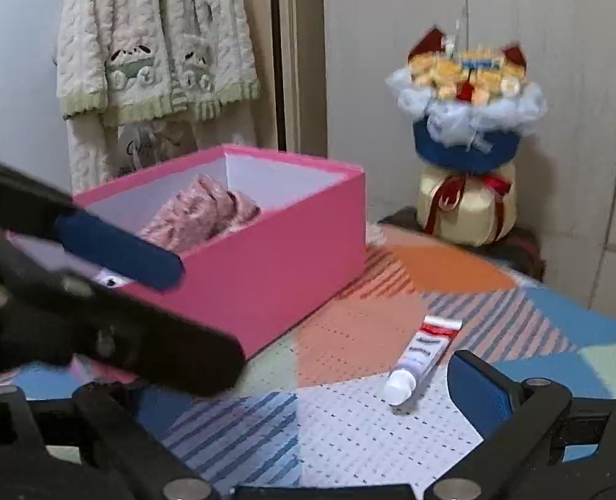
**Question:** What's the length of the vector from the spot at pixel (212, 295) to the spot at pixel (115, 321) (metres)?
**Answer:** 0.216 m.

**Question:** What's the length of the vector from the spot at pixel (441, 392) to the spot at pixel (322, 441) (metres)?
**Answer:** 0.093 m.

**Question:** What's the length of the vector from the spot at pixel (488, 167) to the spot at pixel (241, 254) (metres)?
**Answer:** 0.564 m.

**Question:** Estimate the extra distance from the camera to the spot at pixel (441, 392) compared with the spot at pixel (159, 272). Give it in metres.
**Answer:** 0.119 m.

